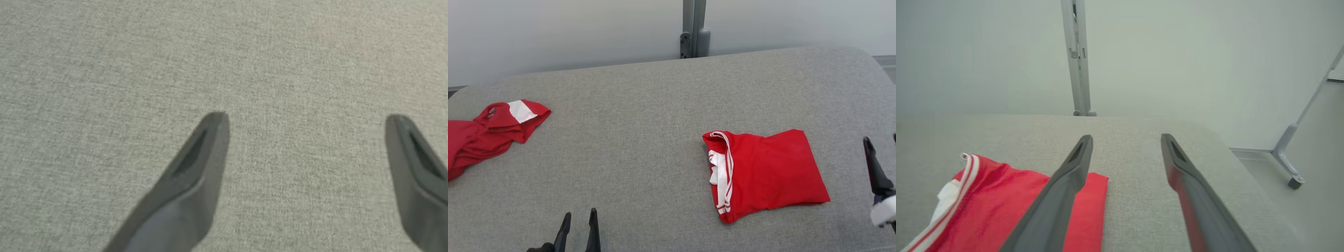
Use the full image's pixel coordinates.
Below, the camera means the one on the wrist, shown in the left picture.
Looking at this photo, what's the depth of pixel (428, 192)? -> About 7.3 centimeters.
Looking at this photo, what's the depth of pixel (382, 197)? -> About 18.8 centimeters.
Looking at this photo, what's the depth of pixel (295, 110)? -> About 21.7 centimeters.
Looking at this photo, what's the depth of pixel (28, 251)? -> About 15.8 centimeters.
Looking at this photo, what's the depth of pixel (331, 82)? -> About 23.7 centimeters.
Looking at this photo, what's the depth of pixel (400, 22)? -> About 30.7 centimeters.
